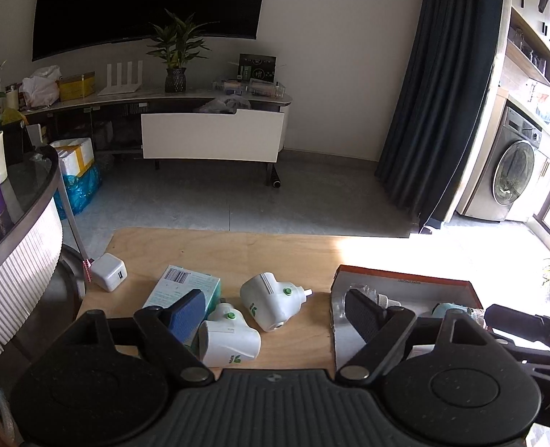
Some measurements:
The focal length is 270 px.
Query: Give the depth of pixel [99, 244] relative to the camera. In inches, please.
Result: It's roughly 33.9 in from the lens.
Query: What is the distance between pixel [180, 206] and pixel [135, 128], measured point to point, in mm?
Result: Just about 529 mm.
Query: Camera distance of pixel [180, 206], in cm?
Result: Its depth is about 112.6 cm.
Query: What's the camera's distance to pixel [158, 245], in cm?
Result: It's 38.0 cm away.
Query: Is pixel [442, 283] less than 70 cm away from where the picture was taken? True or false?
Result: true
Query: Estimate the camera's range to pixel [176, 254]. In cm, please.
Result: It's about 37.2 cm away.
